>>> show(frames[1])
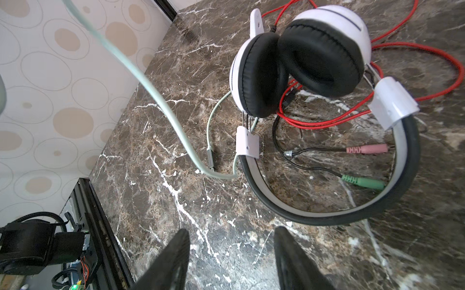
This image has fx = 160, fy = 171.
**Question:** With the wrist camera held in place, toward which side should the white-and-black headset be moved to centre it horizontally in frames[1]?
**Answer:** Left.

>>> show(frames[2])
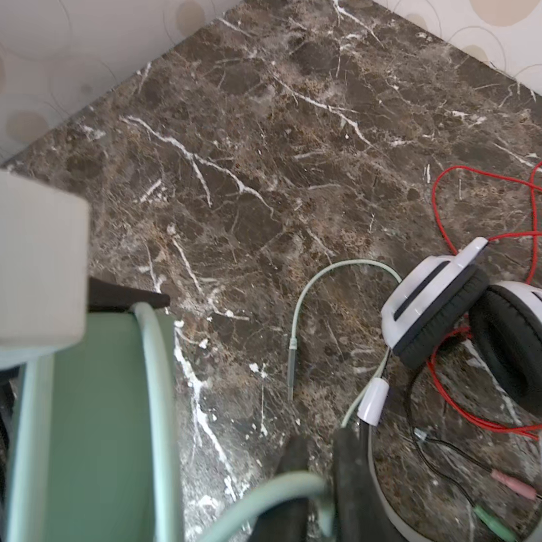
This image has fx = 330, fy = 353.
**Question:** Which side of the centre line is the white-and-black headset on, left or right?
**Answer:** Right.

